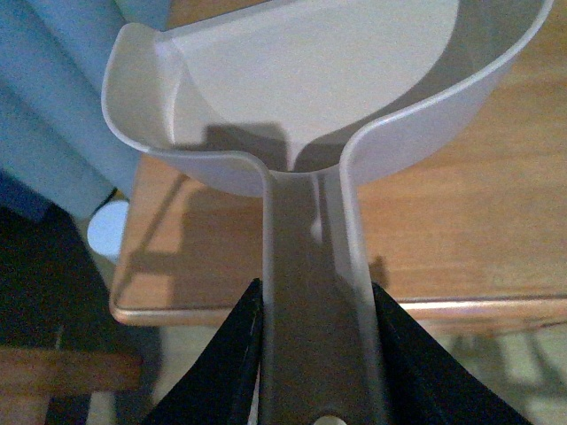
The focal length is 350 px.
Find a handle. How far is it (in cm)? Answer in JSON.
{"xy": [322, 369], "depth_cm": 9.1}
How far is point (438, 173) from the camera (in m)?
0.26
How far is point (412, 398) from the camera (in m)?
0.07
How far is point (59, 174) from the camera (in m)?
0.67
